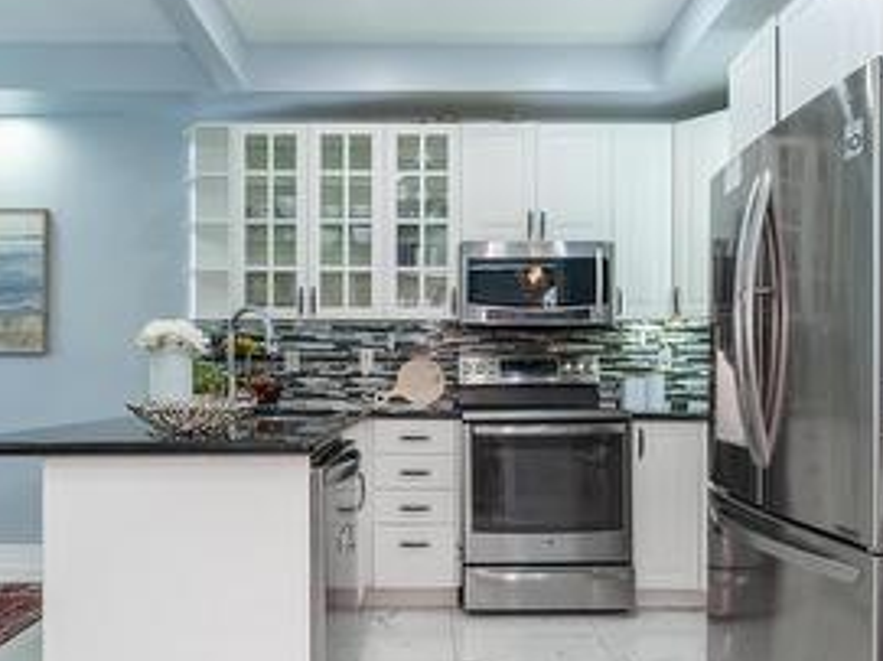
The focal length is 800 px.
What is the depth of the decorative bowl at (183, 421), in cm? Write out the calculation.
Edges: (130, 413), (255, 413)
True size: about 30.3 cm
Size in the image = 255 - 130 = 125 px
Depth = focal length * true size / size in the image = 800 * 30.3 / 125 = 193.9 cm
